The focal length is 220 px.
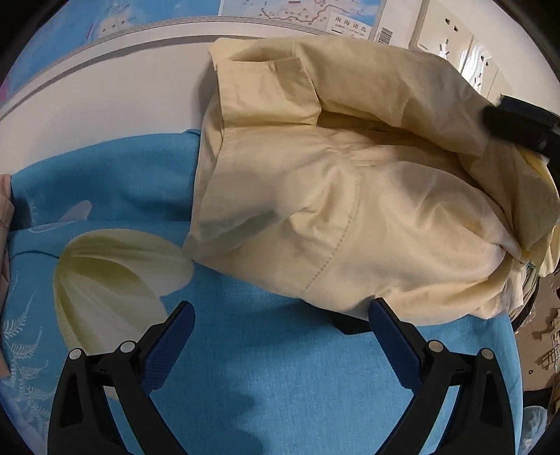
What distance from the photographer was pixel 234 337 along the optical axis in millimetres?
116

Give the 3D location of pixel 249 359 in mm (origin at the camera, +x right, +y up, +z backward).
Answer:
(-18, -68, -109)

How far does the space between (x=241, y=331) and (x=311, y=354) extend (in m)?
0.045

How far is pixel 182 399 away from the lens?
86 millimetres

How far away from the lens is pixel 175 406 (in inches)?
3.24

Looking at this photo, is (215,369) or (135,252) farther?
(135,252)

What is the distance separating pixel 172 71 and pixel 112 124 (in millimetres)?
66

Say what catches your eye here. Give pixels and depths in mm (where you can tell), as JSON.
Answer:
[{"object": "blue sheet", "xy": [266, 367], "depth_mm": 108}, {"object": "pale yellow garment", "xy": [350, 196]}, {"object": "map", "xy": [298, 14]}]

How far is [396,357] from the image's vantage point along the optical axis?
6.7cm

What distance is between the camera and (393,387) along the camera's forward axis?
107mm

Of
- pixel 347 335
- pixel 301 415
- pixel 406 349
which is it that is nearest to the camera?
pixel 406 349

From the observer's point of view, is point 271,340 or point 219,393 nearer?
point 219,393

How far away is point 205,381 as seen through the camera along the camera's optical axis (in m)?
0.096

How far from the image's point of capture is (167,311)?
11.8cm

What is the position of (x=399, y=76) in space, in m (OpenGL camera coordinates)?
(0.079, 0.109, -0.095)

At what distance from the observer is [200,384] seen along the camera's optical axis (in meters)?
0.095
